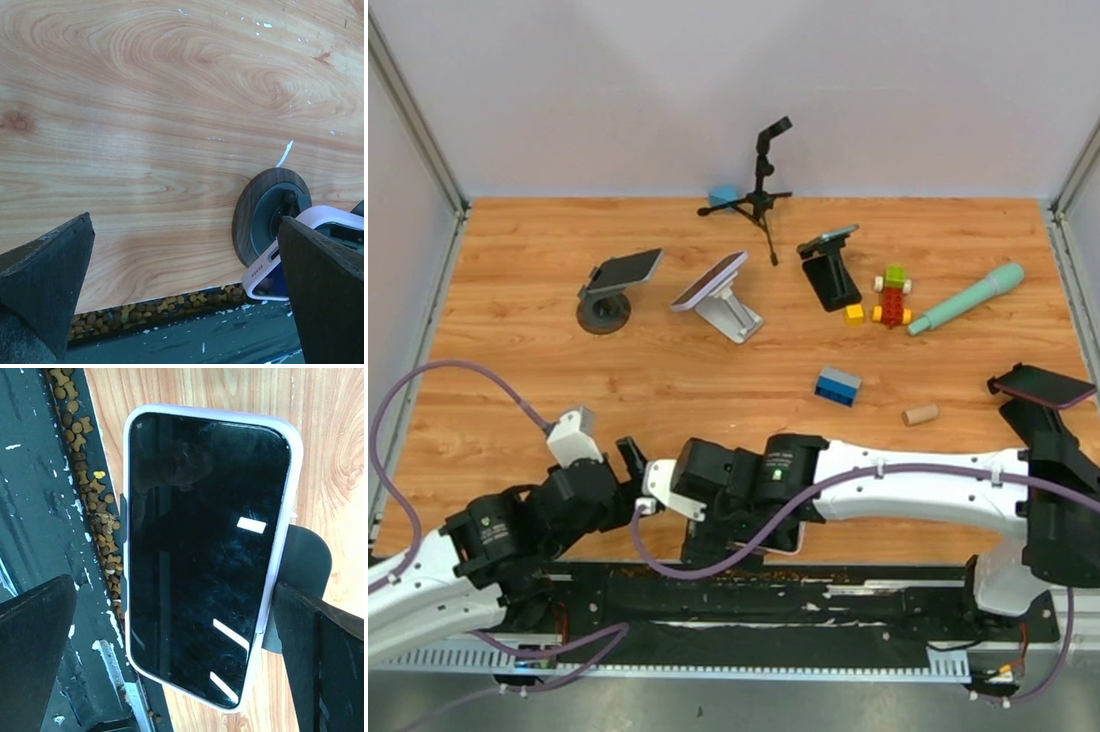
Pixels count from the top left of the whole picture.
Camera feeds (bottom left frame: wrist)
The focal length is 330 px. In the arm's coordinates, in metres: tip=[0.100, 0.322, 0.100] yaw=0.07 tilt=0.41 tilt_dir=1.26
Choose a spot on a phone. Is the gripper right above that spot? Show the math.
Phone: at (206, 557)
Where the gripper would land: (170, 571)
Offset right in the picture ≈ 0.015 m
Offset up in the picture ≈ 0.011 m
Picture right, in the arm's axes = (cos(yaw), sin(yaw)) = (cos(0.07), sin(0.07)) = (0.998, 0.070)
Picture up, in the arm's axes = (-sin(yaw), cos(yaw)) = (-0.070, 0.998)
Move = offset right × picture right + offset up × picture up = 0.015 × (0.998, 0.070) + 0.011 × (-0.070, 0.998) = (0.014, 0.012) m
New position = tip + move = (0.100, 0.322) + (0.014, 0.012) = (0.114, 0.334) m
Length of the move = √(0.014² + 0.012²) = 0.018 m
Lined up (within 0.02 m)? 0.018 < 0.02, so yes
